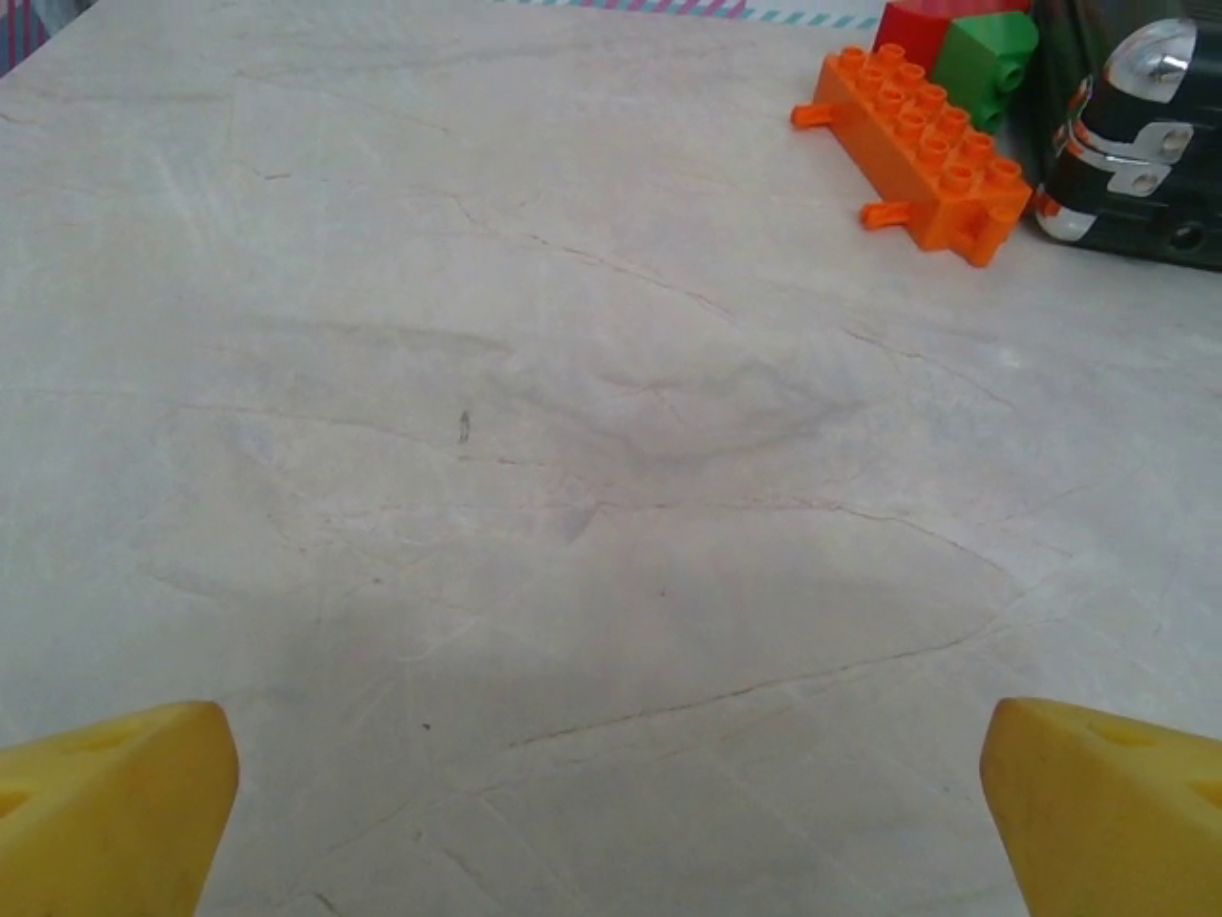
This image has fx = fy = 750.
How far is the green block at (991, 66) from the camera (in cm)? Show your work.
Physical size ≈ 3.2 cm
Opposite edges: (943, 45), (1020, 79)
Apparent size = sqrt((1020 - 943)^2 + (79 - 45)^2) = 84 px
Depth = focal length * physical size / apparent size = 750 * 3.2 / 84 = 28.6 cm
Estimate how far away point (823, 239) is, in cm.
24.5
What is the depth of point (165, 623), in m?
0.157
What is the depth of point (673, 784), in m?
0.141
